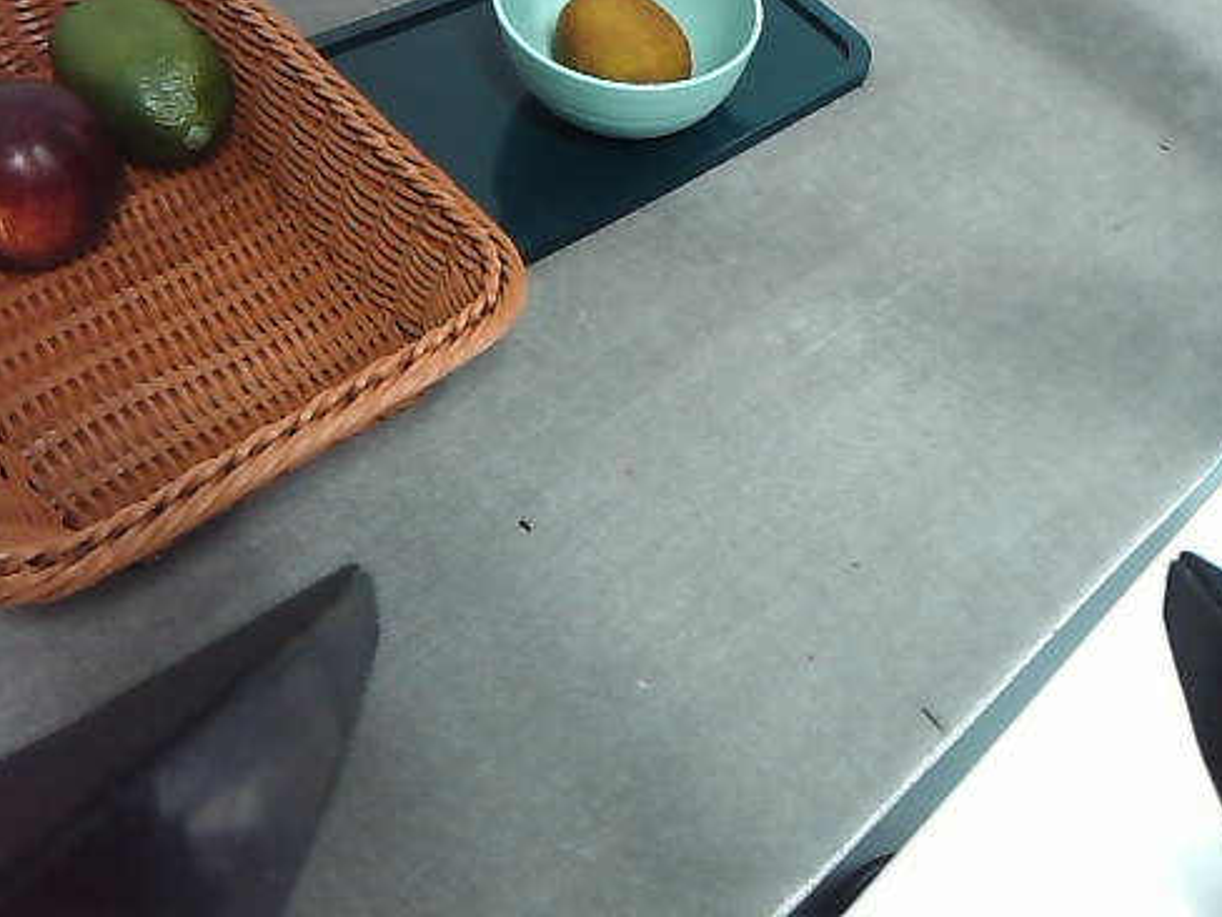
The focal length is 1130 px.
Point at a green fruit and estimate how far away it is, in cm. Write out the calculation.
Location: (123, 46)
Edges: (84, 1), (208, 146)
Apparent size = sqrt((208 - 84)**2 + (146 - 1)**2) = 191 px
Real size ~ 7.2 cm
Distance = focal length * real size / apparent size = 1130 * 7.2 / 191 = 42.6 cm
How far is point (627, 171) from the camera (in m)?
0.52
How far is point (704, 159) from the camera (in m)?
0.54
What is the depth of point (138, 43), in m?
0.43
